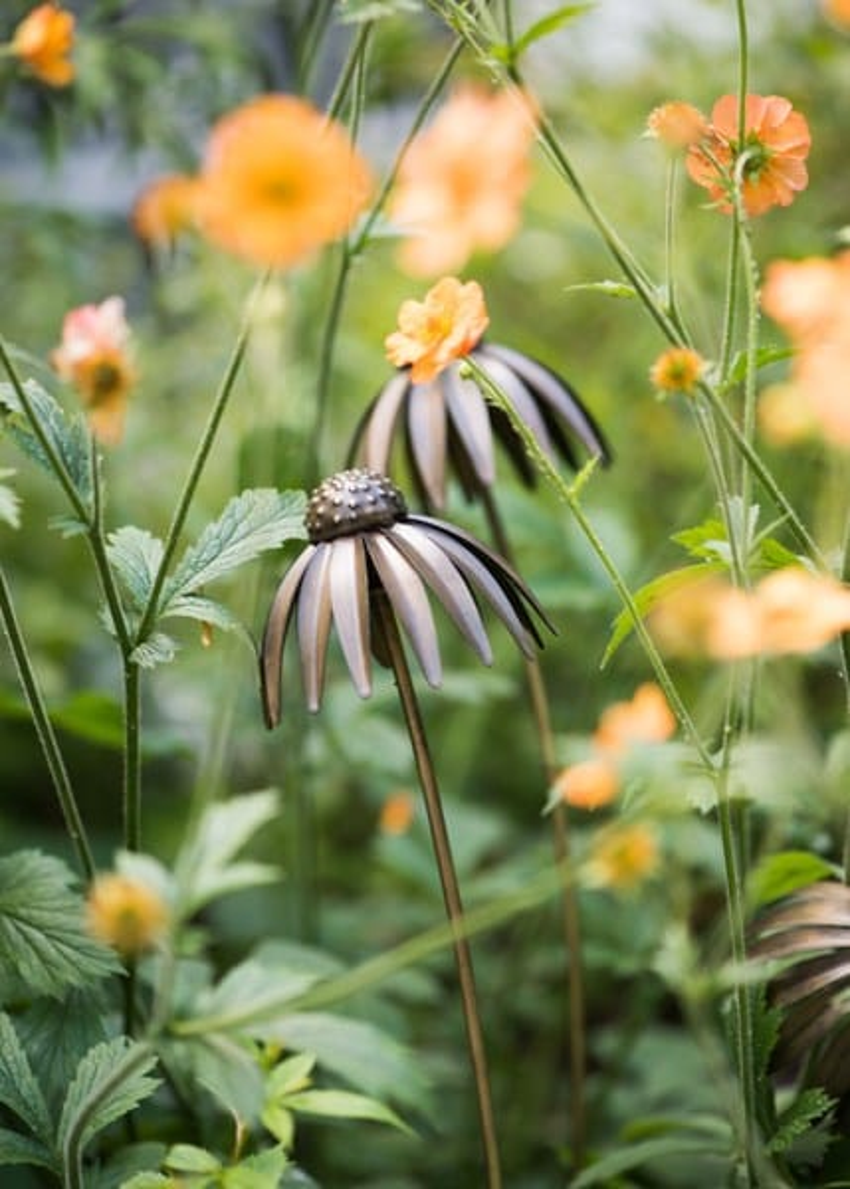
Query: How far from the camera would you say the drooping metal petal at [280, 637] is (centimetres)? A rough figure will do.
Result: Around 63 cm.
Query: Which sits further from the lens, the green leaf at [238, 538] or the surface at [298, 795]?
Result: The surface at [298, 795].
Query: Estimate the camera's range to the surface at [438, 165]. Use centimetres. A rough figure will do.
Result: Around 58 cm.
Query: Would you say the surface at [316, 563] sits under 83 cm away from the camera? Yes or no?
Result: Yes.
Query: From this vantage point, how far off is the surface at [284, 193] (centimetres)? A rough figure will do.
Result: Around 53 cm.
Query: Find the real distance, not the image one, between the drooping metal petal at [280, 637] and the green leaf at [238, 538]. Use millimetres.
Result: Around 56 mm.
